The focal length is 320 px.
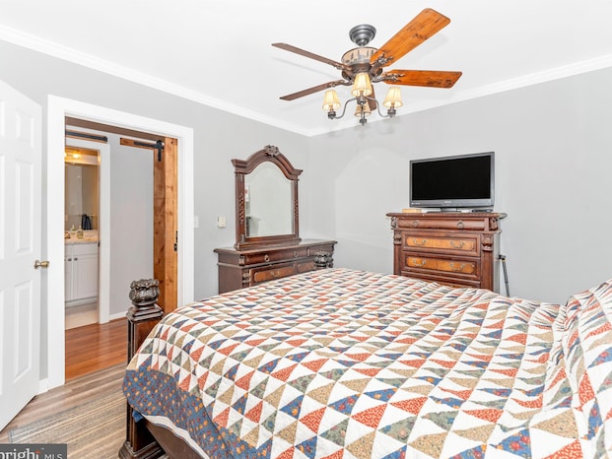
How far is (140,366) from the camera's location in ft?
4.76

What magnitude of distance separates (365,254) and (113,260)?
3.19m

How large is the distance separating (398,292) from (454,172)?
74.2 inches

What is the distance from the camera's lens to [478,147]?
129 inches

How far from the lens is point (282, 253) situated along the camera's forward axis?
3.67m

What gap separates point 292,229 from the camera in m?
4.41

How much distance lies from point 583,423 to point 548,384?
205mm

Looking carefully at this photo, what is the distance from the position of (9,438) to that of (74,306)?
118 inches

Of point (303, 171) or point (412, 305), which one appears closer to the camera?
point (412, 305)

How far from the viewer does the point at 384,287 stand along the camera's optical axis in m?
2.08

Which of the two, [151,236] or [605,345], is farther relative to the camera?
[151,236]

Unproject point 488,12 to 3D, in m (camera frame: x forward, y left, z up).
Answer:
(2.03, -1.14, 1.36)

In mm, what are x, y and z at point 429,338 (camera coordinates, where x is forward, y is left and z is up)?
(1213, -464, -411)

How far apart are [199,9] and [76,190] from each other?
408 cm

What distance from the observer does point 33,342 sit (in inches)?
86.3

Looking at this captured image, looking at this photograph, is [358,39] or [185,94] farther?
[185,94]

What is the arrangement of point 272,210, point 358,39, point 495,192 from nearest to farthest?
point 358,39, point 495,192, point 272,210

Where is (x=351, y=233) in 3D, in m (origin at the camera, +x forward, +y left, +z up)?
(4.32, -0.61, -0.06)

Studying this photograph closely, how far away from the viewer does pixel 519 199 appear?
9.96ft

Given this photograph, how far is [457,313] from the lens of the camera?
1457 millimetres

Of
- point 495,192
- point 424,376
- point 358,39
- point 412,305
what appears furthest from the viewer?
point 495,192

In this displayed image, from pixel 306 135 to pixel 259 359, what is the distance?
13.2ft

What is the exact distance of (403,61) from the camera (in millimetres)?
2645
